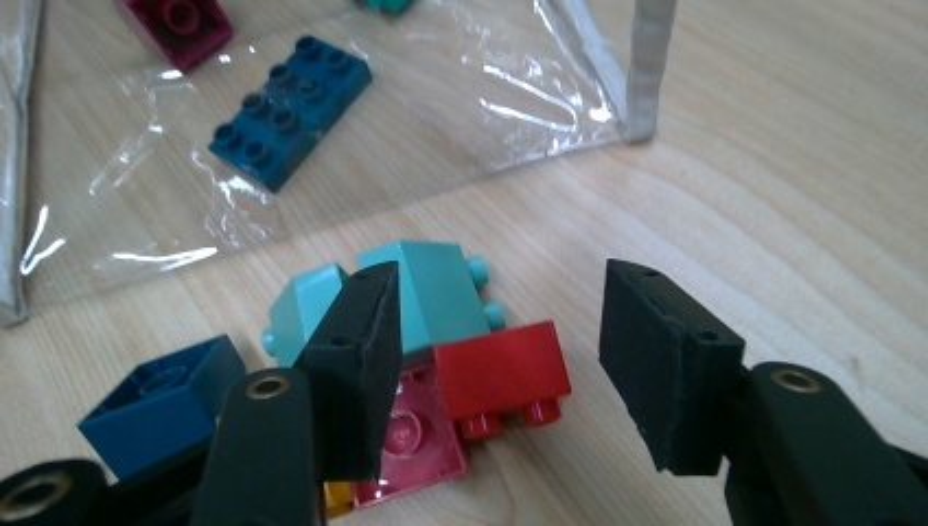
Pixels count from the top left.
Longest visible extent of the smooth red block at (500, 369)? 3.0 centimetres
Need depth of the smooth red block at (500, 369) from the camera. 11.8 centimetres
Would you mind estimating how wide the smooth red block at (500, 369) is? 1.9 centimetres
